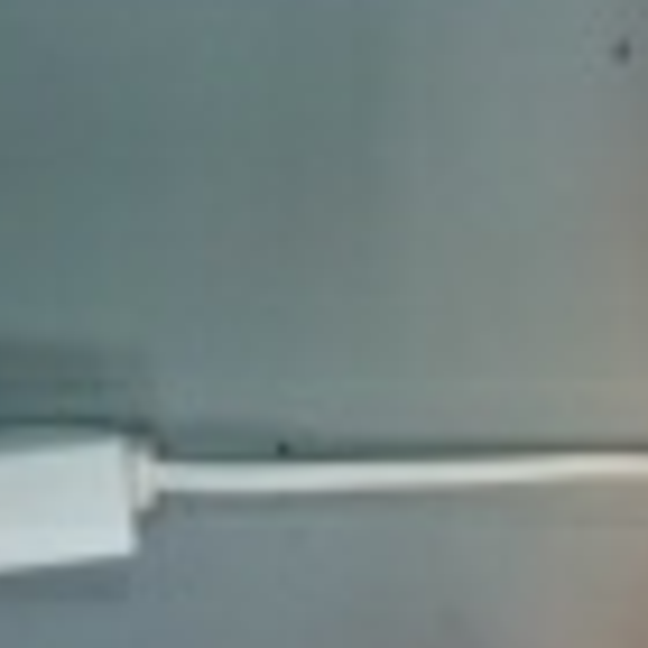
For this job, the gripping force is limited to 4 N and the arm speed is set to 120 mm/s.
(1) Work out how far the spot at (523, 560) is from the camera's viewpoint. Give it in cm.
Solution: 35.6 cm.
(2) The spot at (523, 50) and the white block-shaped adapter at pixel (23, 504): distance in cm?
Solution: 15.4 cm.
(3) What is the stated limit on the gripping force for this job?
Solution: 4 N
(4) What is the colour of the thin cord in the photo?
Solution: The thin cord is white.
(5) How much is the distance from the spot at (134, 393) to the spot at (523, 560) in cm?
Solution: 10.7 cm.
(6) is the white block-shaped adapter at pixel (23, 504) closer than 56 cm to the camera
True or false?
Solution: True.
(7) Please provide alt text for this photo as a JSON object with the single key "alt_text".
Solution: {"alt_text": "A blurry close-up of a pale block at the left edge with a thin cable running to the right across a greyish surface."}
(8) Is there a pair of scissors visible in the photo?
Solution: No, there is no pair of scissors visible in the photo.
